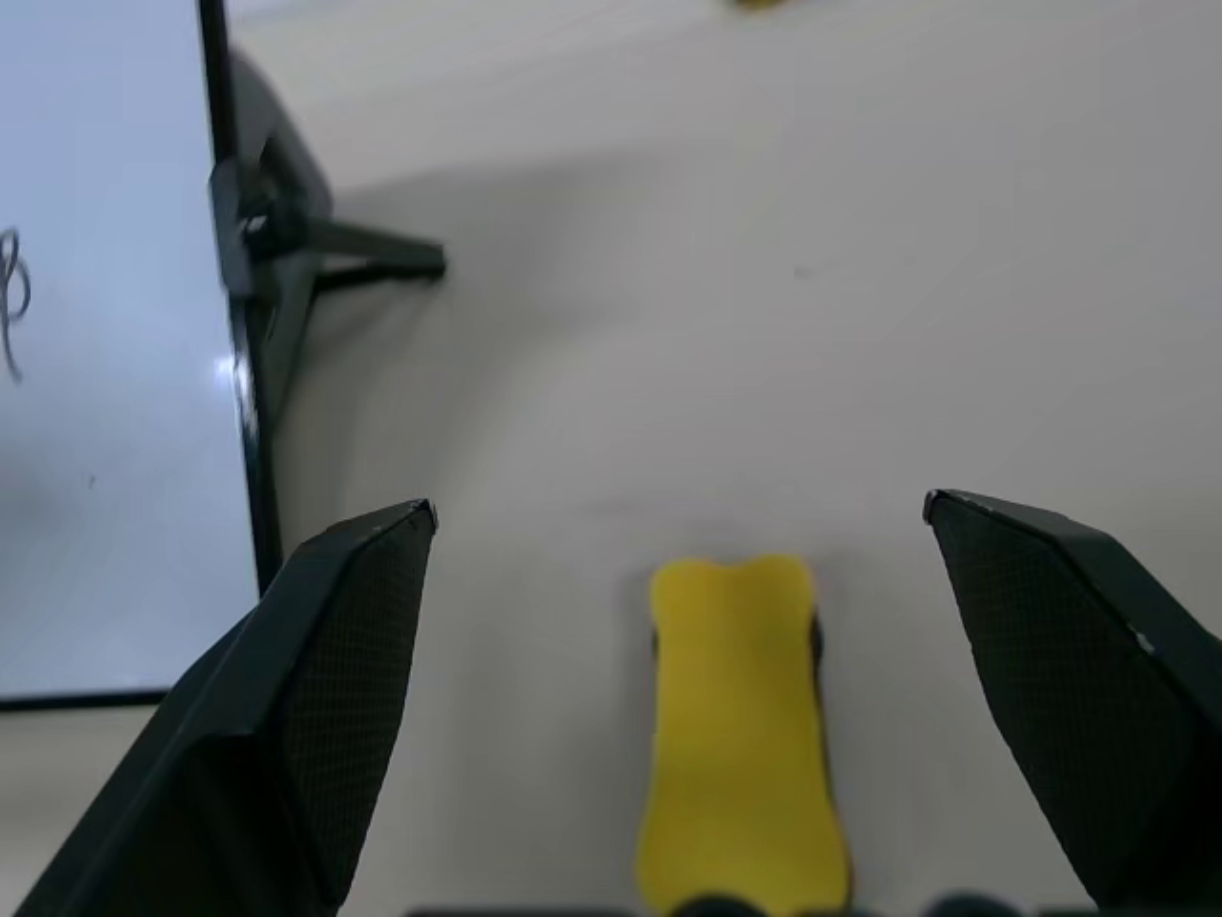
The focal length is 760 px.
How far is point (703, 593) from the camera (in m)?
0.169
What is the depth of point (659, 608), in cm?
17.0
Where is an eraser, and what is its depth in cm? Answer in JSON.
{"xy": [743, 747], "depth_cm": 14.9}
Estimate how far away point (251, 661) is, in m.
0.063
